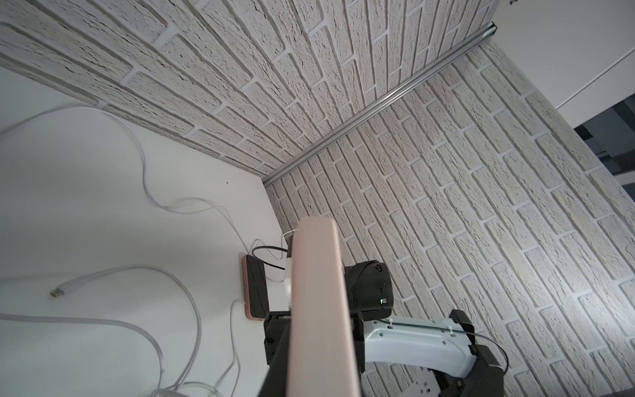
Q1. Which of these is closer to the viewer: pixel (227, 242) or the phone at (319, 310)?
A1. phone at (319, 310)

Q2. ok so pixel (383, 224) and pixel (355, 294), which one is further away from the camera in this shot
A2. pixel (383, 224)

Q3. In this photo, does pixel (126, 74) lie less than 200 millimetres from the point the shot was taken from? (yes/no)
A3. no

